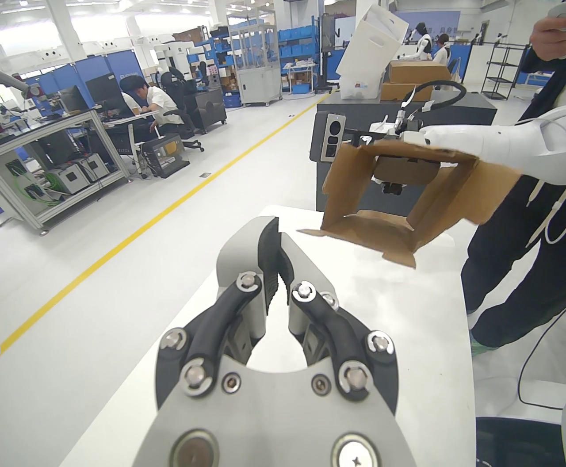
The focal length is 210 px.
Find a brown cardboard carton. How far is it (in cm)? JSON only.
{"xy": [403, 72], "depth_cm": 84.7}
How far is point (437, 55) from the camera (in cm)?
360.4
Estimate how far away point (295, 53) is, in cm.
523.8
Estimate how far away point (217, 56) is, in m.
5.003
